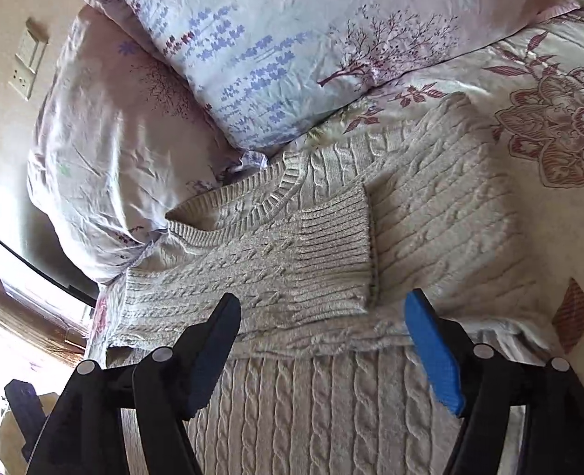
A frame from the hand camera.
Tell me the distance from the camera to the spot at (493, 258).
11 cm
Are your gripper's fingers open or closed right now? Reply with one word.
Open
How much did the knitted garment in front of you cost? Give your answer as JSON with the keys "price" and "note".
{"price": null, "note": "I can't tell the price from a photo."}
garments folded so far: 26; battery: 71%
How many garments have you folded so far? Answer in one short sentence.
I have folded 26 garments so far.
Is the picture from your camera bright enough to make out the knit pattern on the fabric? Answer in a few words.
Yes, it's bright enough.
